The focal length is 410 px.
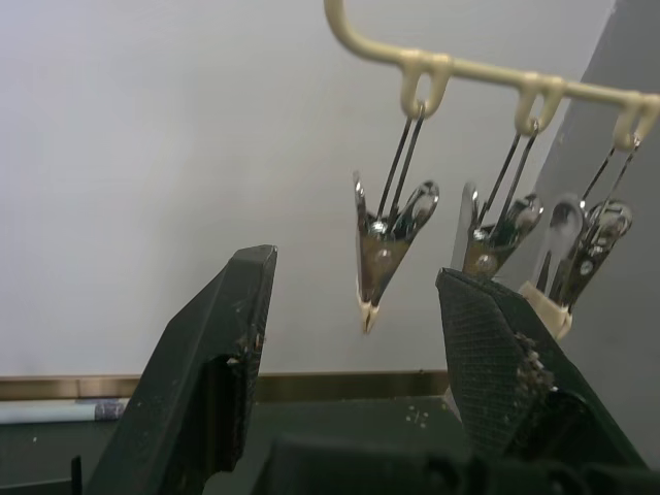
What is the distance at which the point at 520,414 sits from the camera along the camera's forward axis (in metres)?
0.065

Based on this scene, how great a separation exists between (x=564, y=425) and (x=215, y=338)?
56 mm

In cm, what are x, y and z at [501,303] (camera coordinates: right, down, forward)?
(3.3, 1.1, 7.9)

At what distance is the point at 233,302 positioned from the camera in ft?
0.238

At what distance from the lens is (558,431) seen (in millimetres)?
63

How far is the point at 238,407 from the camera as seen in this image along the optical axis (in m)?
0.065

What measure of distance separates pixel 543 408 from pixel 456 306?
3.4 cm

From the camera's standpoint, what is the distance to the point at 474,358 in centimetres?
8.1

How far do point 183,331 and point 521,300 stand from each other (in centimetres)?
6.4

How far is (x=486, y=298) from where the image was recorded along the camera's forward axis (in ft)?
0.269

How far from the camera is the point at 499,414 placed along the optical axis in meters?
0.070

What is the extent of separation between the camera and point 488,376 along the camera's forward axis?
7.5 cm

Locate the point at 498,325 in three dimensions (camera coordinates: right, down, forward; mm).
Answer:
(31, 14, 75)

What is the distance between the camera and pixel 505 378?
70mm

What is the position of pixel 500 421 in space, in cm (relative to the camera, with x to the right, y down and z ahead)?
(2.9, 3.0, 7.0)
